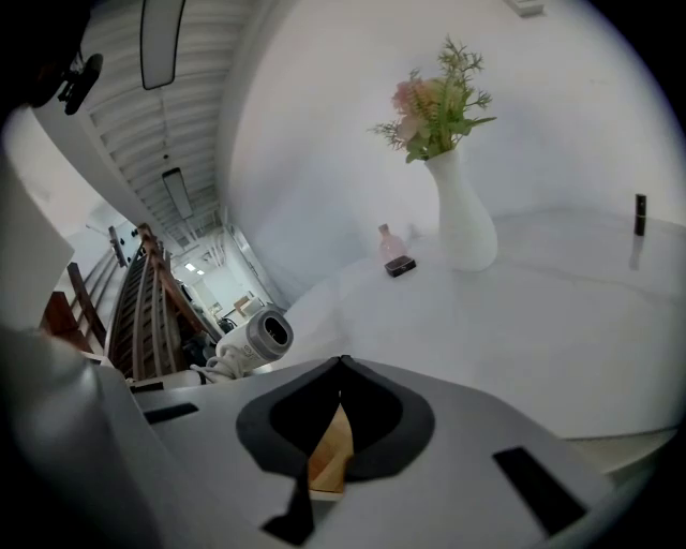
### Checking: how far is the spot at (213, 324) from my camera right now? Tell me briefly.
From the viewpoint of this photo, the spot at (213, 324) is 86.3 in away.

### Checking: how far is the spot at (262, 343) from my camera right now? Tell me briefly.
From the viewpoint of this photo, the spot at (262, 343) is 7.3 in away.

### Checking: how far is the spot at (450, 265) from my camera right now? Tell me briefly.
From the viewpoint of this photo, the spot at (450, 265) is 10.7 in away.

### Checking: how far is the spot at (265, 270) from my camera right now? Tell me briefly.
From the viewpoint of this photo, the spot at (265, 270) is 95.9 in away.

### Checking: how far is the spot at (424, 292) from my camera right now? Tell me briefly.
From the viewpoint of this photo, the spot at (424, 292) is 10.6 in away.

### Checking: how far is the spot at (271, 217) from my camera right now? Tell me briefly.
From the viewpoint of this photo, the spot at (271, 217) is 51.4 in away.

